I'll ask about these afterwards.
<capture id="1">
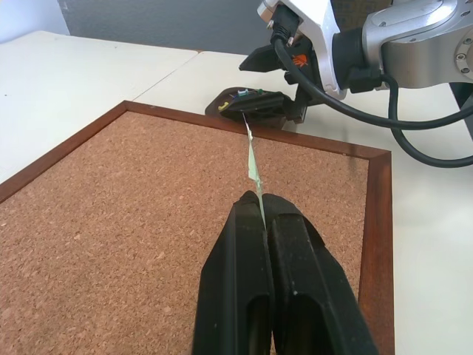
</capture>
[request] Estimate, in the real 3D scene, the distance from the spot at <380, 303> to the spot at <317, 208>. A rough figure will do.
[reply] As the crow flies, the spot at <380, 303> to the spot at <317, 208> is 7 centimetres.
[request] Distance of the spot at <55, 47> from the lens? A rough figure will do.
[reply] The distance between the lens and the spot at <55, 47> is 56 centimetres.
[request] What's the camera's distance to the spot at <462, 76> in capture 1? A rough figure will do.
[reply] Along the camera's viewing axis, the spot at <462, 76> in capture 1 is 21 centimetres out.
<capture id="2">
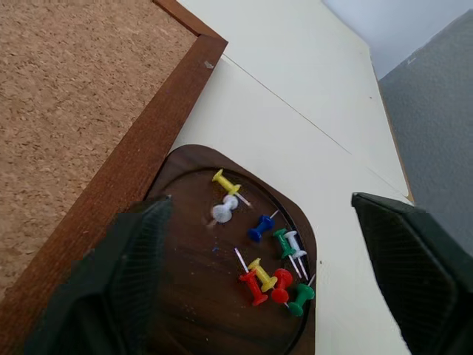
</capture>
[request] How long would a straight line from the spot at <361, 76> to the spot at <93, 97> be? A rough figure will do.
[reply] In the real scene, the spot at <361, 76> and the spot at <93, 97> are separated by 43 centimetres, point to point.
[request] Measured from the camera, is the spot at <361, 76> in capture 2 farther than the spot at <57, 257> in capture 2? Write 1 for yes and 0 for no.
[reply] 1
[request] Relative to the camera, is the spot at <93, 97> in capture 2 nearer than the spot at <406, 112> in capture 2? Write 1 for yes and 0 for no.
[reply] 1
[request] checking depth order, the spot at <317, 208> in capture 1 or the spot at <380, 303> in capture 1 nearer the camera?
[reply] Out of the spot at <317, 208> in capture 1 and the spot at <380, 303> in capture 1, closest to the camera is the spot at <380, 303> in capture 1.
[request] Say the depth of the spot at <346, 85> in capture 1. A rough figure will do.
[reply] The spot at <346, 85> in capture 1 lies at roughly 24 centimetres from the camera.
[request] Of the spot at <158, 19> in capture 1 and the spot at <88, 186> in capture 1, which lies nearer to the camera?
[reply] From the camera's viewpoint, the closer of the spot at <158, 19> in capture 1 and the spot at <88, 186> in capture 1 is the spot at <88, 186> in capture 1.
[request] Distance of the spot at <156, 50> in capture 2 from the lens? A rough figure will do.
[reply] By my estimate, the spot at <156, 50> in capture 2 is 16 centimetres from the camera.
